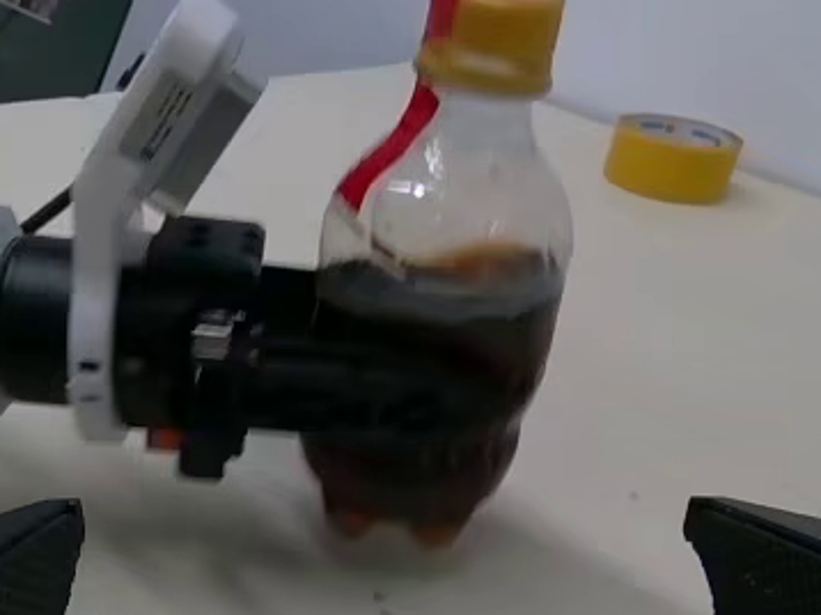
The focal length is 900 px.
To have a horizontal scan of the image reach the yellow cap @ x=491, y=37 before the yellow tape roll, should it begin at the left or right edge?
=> left
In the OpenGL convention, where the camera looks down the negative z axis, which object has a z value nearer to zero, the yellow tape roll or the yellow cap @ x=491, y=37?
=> the yellow cap
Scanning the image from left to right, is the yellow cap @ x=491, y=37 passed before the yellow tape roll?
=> yes
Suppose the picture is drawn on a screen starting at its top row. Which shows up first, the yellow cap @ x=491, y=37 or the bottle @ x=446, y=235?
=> the yellow cap
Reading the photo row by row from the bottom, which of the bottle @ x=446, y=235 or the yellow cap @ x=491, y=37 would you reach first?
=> the bottle
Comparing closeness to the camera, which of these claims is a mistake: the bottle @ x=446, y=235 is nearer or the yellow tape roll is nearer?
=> the yellow tape roll is nearer
